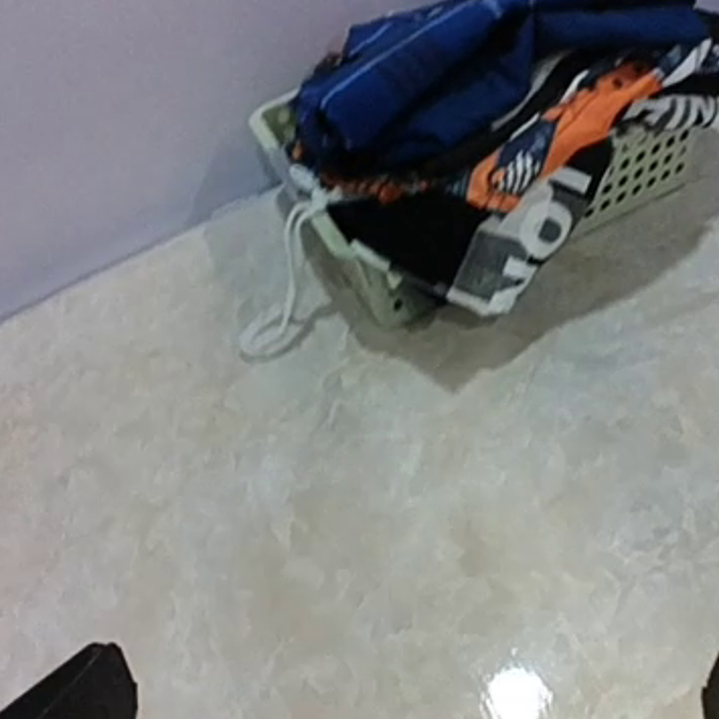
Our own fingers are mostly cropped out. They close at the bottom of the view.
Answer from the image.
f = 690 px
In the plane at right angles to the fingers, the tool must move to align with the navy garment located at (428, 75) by 0.005 meters to the right and 0.068 meters up.
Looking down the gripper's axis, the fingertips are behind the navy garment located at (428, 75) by 0.305 meters.
